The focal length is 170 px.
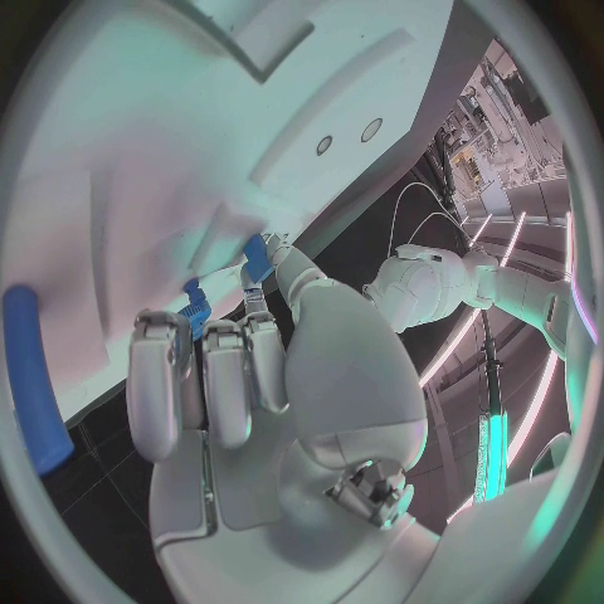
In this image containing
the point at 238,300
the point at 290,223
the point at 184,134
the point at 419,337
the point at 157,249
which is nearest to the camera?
the point at 184,134

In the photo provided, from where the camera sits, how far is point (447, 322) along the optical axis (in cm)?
100.5

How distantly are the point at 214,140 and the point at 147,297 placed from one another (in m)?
0.091

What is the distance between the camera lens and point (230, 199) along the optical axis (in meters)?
0.085

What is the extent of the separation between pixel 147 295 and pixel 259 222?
0.090 metres

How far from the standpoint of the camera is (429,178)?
0.484 metres

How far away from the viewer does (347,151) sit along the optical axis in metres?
0.110

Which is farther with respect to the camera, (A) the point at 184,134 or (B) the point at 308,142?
(B) the point at 308,142

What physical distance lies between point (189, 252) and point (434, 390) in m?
3.265

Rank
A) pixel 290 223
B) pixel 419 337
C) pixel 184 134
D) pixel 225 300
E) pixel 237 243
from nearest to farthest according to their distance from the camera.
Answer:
pixel 184 134 → pixel 237 243 → pixel 290 223 → pixel 225 300 → pixel 419 337

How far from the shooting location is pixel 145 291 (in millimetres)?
81

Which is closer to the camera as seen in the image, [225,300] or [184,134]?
[184,134]

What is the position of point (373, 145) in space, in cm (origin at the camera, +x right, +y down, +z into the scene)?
(7.3, -11.9, 12.6)

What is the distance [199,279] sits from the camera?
0.434 feet

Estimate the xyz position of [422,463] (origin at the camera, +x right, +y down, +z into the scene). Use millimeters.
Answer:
(1918, 1984, 1708)

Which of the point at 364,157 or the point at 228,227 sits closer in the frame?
the point at 228,227

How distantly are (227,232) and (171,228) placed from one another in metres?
0.036

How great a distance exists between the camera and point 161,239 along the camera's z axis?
0.067 meters

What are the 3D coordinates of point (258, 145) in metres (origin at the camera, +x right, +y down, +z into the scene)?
(-0.018, -0.060, 0.067)

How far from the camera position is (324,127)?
0.072 meters

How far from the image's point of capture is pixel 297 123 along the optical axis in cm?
6.6

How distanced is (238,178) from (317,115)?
0.155 ft
